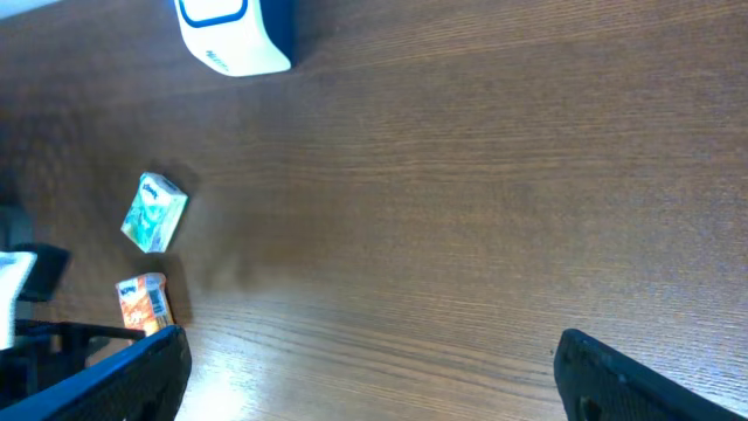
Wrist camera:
With x right, y down, z forward as the camera axes, give the position of the barcode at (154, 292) relative to the gripper's fingertips in millimeters.
-239, 58, 322

Could you estimate how far the green tissue pack is from the gripper's fingertips in each direction? Please give signed x, y, z in millimeters, where the axes are x right, y down, z forward.
-239, -16, 313

